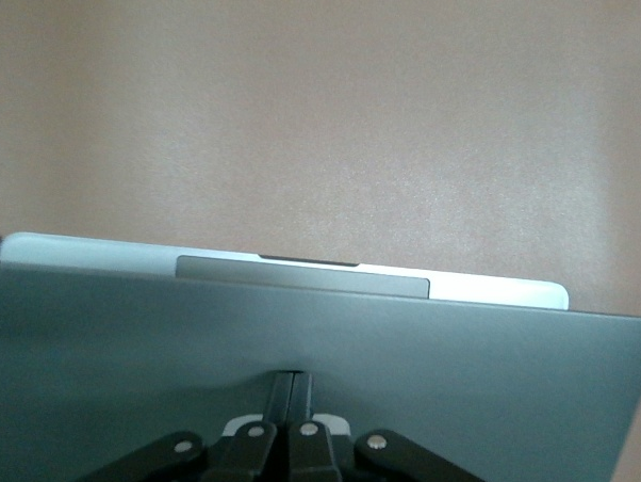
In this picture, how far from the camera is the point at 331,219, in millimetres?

228 mm.

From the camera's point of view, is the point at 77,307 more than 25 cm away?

Nope.

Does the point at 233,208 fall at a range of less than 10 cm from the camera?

Nope.

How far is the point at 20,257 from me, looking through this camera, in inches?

7.9 in.

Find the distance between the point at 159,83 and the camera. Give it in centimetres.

22.0 cm.

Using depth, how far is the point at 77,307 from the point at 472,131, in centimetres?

21.7 cm.

